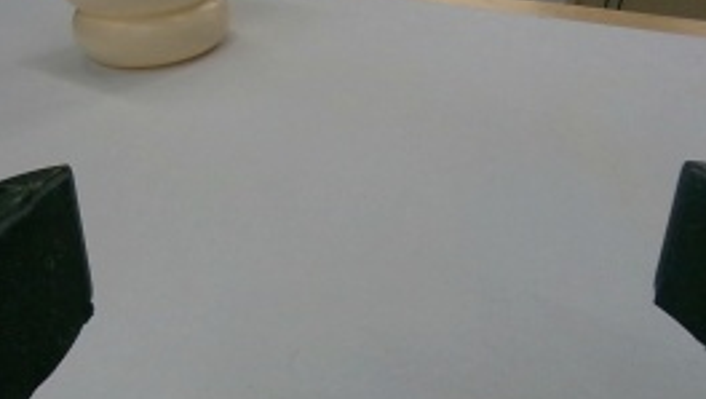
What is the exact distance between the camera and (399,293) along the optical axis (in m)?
0.195

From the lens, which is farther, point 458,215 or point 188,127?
point 188,127

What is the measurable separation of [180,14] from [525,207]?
242 millimetres

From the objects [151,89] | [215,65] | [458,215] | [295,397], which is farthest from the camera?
[215,65]

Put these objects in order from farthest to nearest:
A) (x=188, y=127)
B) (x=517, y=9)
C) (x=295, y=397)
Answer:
(x=517, y=9), (x=188, y=127), (x=295, y=397)

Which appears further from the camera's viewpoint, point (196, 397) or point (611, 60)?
point (611, 60)

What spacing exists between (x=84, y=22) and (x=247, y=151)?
0.165 metres

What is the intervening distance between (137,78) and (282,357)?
0.239 meters

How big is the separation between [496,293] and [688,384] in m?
0.058

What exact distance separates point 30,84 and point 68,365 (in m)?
0.242

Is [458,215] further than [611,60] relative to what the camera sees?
No

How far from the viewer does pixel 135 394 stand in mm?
165

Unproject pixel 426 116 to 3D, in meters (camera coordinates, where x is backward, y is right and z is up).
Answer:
(-0.298, 0.037, 0.042)

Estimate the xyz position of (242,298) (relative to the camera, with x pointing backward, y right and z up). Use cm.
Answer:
(-19.6, -3.8, -3.3)

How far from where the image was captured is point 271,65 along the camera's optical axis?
0.361m

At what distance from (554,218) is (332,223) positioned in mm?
85

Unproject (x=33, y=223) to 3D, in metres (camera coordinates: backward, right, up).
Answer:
(-0.074, -0.042, -0.003)

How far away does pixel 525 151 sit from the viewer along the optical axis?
10.49 inches

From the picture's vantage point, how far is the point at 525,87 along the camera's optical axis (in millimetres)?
323

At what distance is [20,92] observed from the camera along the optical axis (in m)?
0.340

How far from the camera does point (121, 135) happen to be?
0.293 m

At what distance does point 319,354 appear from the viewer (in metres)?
0.175

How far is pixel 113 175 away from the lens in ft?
0.858
